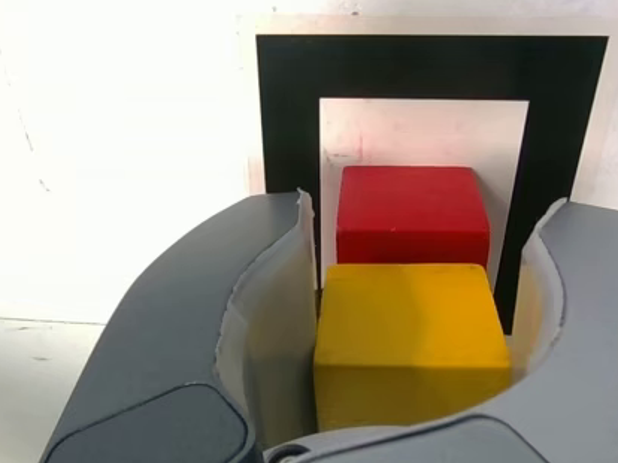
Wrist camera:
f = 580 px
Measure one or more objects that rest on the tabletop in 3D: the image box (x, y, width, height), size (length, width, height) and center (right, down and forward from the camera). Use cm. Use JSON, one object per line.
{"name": "red block", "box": [336, 166, 154, 101], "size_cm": [3.9, 1.1, 4.0], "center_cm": [2.9, -0.7, 16.8]}

